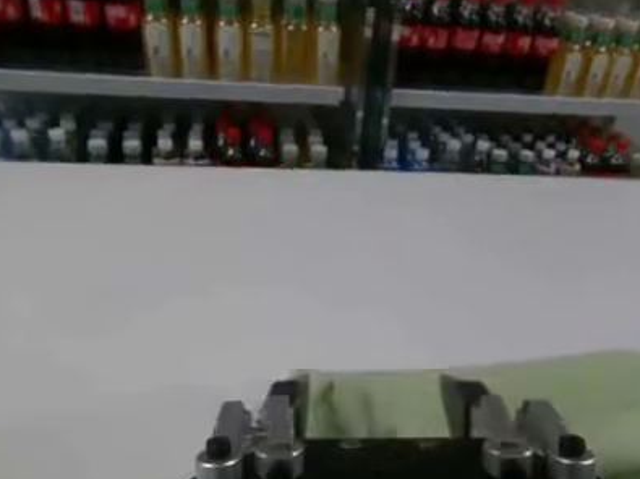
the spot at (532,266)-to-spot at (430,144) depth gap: 100.7 cm
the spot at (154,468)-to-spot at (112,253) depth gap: 15.6 cm
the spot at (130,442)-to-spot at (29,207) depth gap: 19.1 cm
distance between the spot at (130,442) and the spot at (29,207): 27.0 cm
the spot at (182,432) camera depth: 26.2 cm
